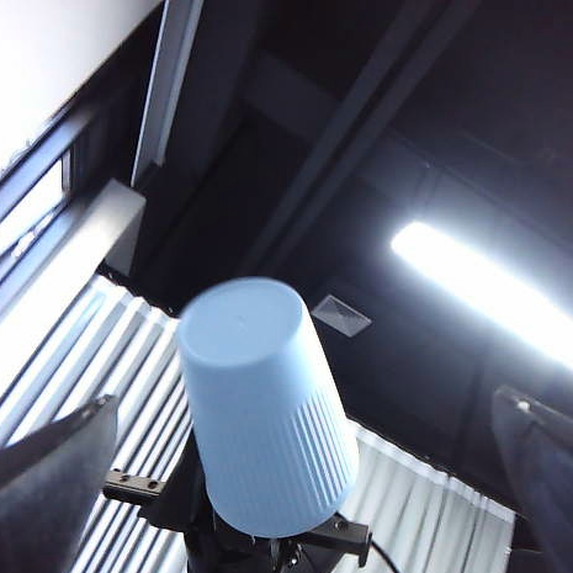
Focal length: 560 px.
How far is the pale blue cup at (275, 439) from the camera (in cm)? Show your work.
True span ≈ 12.4 cm
Edge pixels: (240, 279), (296, 533)
Apparent span = sqrt((296 - 240)^2 + (533 - 279)^2) = 260 px
Depth = focal length * true span / apparent span = 560 * 12.4 / 260 = 26.7 cm
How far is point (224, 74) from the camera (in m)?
2.79
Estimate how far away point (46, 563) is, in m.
0.10
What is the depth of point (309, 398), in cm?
25.1
